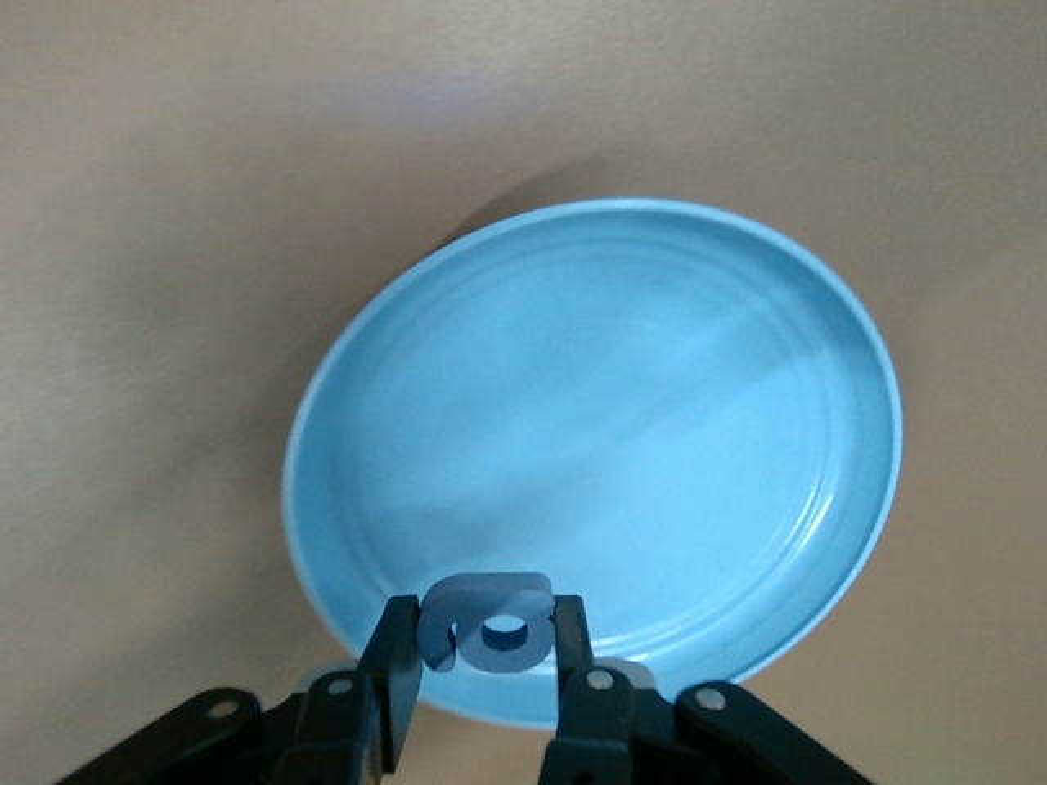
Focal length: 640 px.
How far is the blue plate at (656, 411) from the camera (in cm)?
20.1
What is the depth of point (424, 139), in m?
0.175
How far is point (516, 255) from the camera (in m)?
0.182
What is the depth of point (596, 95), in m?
0.175
